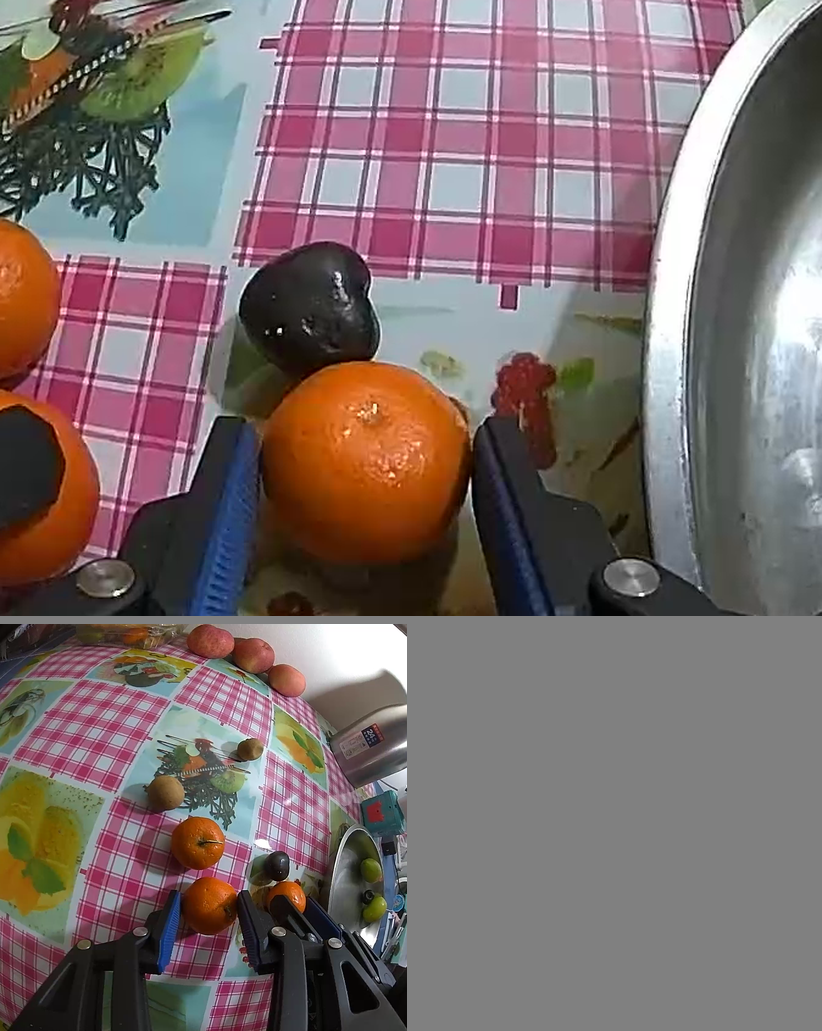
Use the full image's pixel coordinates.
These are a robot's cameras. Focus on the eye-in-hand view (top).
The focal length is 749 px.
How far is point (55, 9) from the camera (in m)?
0.213
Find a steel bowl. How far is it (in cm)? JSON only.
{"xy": [789, 191], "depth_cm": 14.2}
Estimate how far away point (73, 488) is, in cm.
13.0
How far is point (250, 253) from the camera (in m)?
0.166
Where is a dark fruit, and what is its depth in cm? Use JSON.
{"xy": [308, 306], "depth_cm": 13.8}
